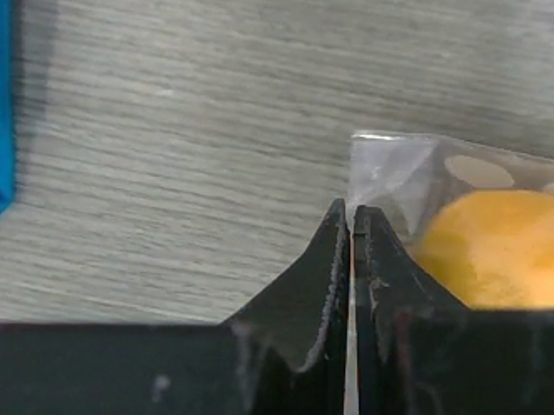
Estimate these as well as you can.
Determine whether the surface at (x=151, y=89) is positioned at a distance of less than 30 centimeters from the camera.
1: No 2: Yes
2
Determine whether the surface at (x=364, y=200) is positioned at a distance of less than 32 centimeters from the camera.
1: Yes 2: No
1
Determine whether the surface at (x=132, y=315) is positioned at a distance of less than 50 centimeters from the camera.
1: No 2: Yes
2
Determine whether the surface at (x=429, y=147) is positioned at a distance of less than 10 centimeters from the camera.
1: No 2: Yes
1
